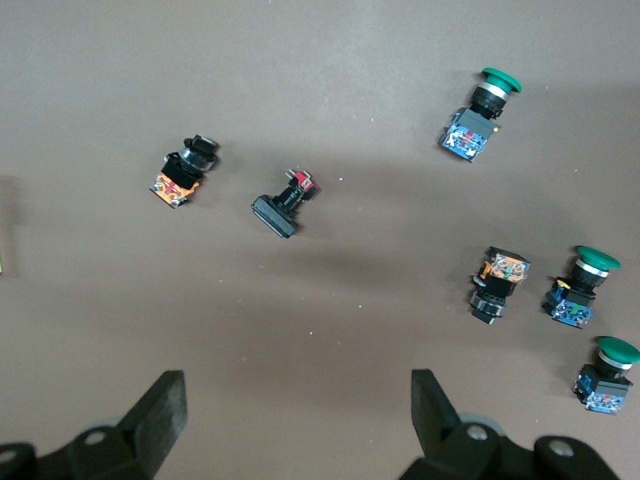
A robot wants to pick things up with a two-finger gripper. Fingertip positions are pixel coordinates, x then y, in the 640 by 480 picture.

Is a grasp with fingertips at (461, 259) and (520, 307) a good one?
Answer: Yes

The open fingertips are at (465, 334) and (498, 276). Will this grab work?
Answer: No

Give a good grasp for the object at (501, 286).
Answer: [[464, 312], [520, 248]]

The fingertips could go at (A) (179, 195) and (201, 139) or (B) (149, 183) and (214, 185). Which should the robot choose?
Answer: B

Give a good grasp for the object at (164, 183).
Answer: [[166, 150], [212, 185]]

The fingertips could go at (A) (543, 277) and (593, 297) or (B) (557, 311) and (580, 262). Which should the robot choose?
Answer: A

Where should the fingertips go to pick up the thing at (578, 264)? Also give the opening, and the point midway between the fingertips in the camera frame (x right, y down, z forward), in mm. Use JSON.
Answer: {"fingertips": [[544, 274], [597, 289]], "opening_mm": 58, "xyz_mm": [259, 42, 399]}

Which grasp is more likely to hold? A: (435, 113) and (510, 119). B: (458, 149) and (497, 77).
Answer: A

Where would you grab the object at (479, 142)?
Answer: [[449, 101], [503, 133]]

